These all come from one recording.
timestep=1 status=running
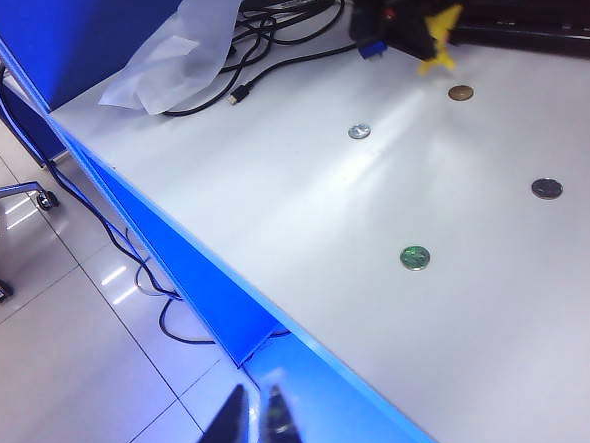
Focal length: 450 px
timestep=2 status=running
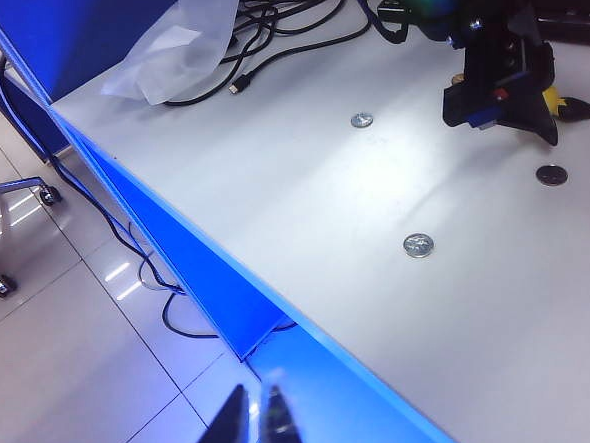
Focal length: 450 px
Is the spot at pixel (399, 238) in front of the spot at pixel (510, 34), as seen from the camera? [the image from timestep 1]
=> Yes.
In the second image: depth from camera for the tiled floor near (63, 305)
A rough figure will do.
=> 133 centimeters.
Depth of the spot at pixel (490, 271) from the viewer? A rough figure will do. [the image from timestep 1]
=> 28 centimeters.
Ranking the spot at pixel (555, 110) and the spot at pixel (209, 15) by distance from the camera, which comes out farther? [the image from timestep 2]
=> The spot at pixel (209, 15).
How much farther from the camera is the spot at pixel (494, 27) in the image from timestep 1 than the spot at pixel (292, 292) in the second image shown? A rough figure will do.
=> 12 centimeters.
